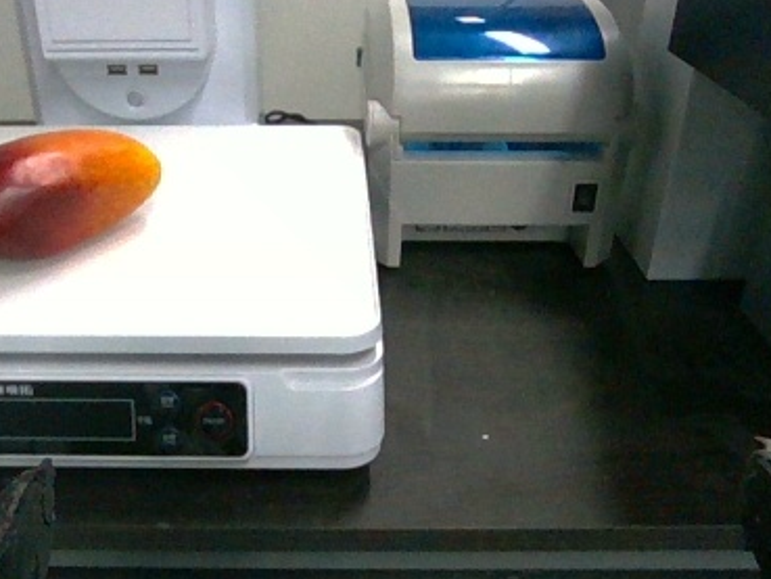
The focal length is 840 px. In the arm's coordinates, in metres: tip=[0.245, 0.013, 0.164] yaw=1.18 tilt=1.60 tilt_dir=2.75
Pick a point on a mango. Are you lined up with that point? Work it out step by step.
Mango: pixel (42, 193)
Going straight down, the gripper lands: below the image
Offset right in the image ≈ -0.140 m
Offset up in the image ≈ 0.297 m
Image right, in the arm's axes = (cos(yaw), sin(yaw)) = (cos(1.18), sin(1.18)) = (0.381, 0.925)
Image up, in the arm's axes = (-sin(yaw), cos(yaw)) = (-0.925, 0.381)
Move = offset right × image right + offset up × image up = -0.140 × (0.381, 0.925) + 0.297 × (-0.925, 0.381) = (-0.328, -0.016) m
New position = tip + move = (0.245, 0.013) + (-0.328, -0.016) = (-0.083, -0.003) m
Distance to move = √((-0.328)² + (-0.016)²) = 0.328 m
Lined up (within 0.02 m)? 0.328 ≥ 0.02, so no
